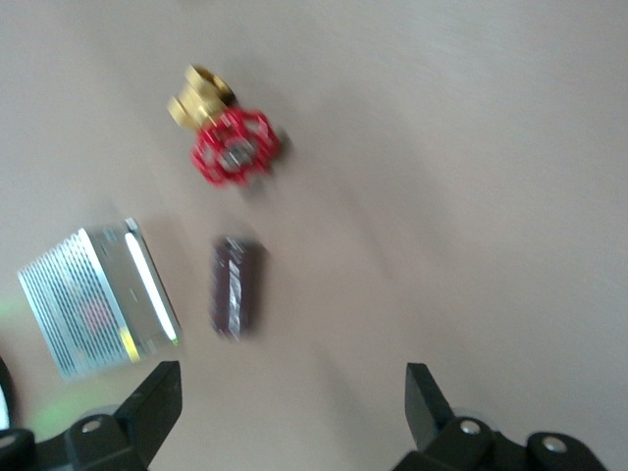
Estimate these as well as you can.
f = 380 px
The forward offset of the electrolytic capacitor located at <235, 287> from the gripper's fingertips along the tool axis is 8.8cm.
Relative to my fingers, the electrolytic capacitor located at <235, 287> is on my left.
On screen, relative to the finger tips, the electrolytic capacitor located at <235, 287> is higher.
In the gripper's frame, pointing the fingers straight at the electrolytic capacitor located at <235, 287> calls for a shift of 4.3cm left and 2.3cm up.
